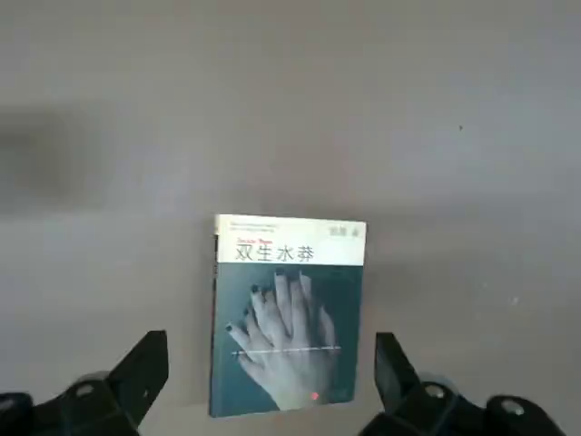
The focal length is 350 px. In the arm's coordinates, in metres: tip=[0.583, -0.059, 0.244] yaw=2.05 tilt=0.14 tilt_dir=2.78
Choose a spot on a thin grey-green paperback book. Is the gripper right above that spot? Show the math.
Thin grey-green paperback book: at (288, 316)
Where the gripper would land: (266, 263)
Offset right in the picture: about 0.023 m
Offset up in the picture: about -0.059 m
Picture right, in the arm's axes = (cos(yaw), sin(yaw)) = (cos(2.05), sin(2.05)) = (-0.461, 0.887)
Picture up, in the arm's axes = (-sin(yaw), cos(yaw)) = (-0.887, -0.461)
Move = offset right * picture right + offset up * picture up = 0.023 * (-0.461, 0.887) + (-0.059) * (-0.887, -0.461) = (0.042, 0.048) m
Target = tip + move = (0.583, -0.059) + (0.042, 0.048) = (0.625, -0.011) m
Length of the move = sqrt(0.042^2 + 0.048^2) = 0.064 m
Lined up (within 0.02 m)? 0.064 >= 0.02, so no
